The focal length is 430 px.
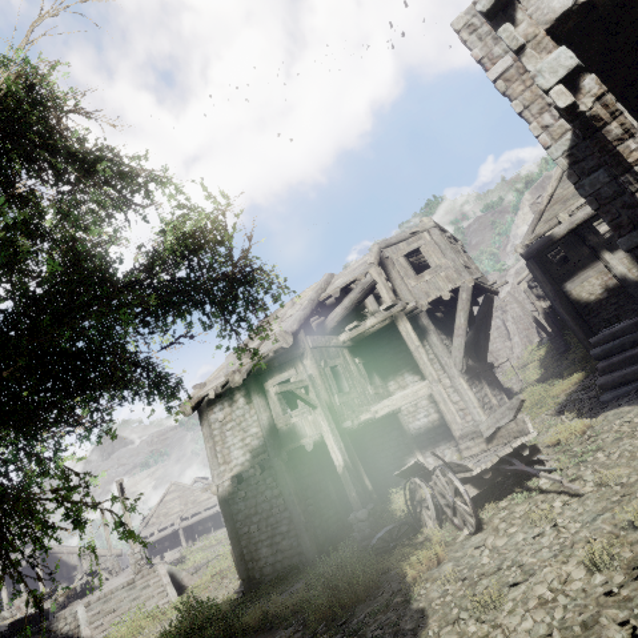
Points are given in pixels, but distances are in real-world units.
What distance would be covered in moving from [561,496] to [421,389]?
692cm

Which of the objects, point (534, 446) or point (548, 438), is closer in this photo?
point (534, 446)

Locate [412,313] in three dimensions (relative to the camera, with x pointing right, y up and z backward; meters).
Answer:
(3.48, 0.27, -16.27)

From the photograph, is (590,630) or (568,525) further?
(568,525)

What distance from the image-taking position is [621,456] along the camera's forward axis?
24.3 ft

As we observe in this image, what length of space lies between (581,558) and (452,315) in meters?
15.9

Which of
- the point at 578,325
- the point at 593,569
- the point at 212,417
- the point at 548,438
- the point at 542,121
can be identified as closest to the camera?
the point at 593,569

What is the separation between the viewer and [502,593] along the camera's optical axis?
5478 millimetres

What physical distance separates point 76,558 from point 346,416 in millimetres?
35511

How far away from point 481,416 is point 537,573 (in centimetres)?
1016

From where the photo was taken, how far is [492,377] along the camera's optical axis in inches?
778

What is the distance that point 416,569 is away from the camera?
7201 mm

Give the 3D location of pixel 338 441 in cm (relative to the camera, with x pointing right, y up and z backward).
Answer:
(50, -316, -1152)

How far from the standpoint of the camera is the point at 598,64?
727 cm

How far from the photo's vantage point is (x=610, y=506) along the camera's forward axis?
6023 millimetres

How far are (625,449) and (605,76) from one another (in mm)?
6647

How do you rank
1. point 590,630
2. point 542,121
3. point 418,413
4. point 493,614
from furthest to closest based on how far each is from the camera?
point 418,413 > point 542,121 > point 493,614 > point 590,630

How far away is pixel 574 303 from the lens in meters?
20.9

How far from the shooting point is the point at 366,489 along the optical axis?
1218 cm

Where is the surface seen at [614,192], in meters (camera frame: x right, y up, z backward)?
(7.06, 3.07, -10.29)

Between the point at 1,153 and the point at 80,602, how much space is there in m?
26.0

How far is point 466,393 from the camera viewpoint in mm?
15463

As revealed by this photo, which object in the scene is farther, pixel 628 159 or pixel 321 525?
pixel 321 525
